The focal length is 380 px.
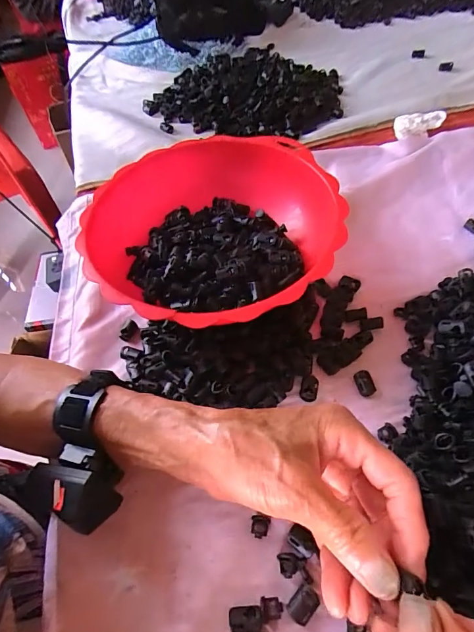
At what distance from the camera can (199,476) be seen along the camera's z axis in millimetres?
206

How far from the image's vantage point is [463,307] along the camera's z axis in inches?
12.67

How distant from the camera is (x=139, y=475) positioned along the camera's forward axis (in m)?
0.287

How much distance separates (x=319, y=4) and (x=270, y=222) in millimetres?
675

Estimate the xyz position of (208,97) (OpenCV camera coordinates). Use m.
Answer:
(-0.044, -0.336, 0.578)

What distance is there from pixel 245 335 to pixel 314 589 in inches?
7.53

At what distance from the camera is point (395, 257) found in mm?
404

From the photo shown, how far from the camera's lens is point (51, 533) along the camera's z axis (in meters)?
0.297

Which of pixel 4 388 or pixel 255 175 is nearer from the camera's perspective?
pixel 4 388

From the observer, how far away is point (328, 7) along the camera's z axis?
29.99 inches

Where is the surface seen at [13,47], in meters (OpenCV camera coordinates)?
(-0.765, -0.918, 1.276)

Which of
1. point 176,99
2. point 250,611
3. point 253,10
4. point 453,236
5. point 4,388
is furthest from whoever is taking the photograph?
point 253,10

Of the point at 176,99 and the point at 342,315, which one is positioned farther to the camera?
the point at 176,99

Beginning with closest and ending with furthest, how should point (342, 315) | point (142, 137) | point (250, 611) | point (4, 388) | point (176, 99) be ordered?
point (250, 611)
point (4, 388)
point (342, 315)
point (142, 137)
point (176, 99)

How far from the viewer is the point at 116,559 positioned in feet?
0.836

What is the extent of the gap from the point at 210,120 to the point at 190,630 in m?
0.578

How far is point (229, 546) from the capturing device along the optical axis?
10.09 inches

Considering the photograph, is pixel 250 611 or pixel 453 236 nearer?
pixel 250 611

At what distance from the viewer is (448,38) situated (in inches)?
26.35

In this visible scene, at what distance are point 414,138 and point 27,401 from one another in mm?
538

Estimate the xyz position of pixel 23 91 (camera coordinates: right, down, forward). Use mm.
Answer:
(-785, -823, 1370)

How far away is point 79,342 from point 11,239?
1.059 metres

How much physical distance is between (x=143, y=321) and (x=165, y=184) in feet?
0.567
